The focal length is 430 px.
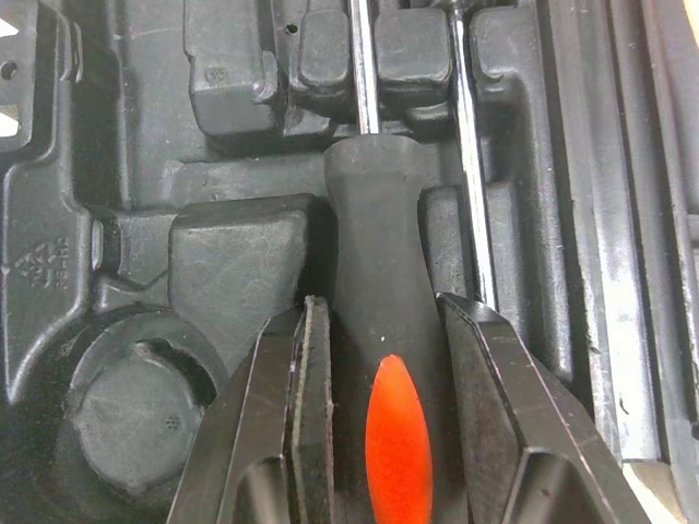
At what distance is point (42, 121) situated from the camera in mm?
108

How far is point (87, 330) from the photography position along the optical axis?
4.20 inches

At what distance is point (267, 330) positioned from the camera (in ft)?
0.261

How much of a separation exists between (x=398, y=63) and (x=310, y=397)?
0.254 ft

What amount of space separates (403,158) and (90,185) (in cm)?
8.5

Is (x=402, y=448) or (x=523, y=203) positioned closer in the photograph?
(x=402, y=448)

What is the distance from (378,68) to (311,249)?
1.80 inches

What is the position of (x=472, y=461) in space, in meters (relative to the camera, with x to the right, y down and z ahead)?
(0.021, 0.034, 0.072)

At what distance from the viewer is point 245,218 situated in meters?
0.098

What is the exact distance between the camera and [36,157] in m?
0.108

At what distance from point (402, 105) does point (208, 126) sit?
50 mm

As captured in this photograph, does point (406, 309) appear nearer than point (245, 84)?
Yes

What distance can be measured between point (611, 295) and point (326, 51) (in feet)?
0.273

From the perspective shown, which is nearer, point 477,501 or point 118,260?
point 477,501

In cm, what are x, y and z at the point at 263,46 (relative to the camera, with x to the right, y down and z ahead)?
(-2.1, -5.4, 10.5)

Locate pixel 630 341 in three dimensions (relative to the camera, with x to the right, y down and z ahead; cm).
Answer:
(5.6, 1.5, 8.3)

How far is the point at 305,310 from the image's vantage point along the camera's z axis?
8.6 cm

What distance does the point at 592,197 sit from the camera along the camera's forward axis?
0.285 ft

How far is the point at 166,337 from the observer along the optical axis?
0.105 meters

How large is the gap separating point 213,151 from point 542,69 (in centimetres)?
8.7

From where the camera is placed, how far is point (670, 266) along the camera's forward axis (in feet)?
0.273
